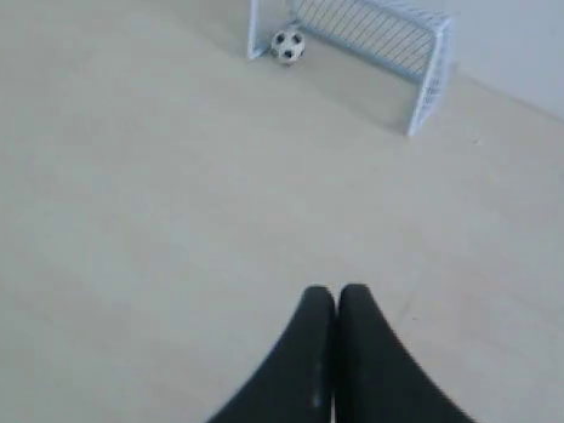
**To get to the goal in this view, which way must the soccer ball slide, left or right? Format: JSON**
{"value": "right"}

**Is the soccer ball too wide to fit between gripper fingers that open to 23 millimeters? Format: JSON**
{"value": true}

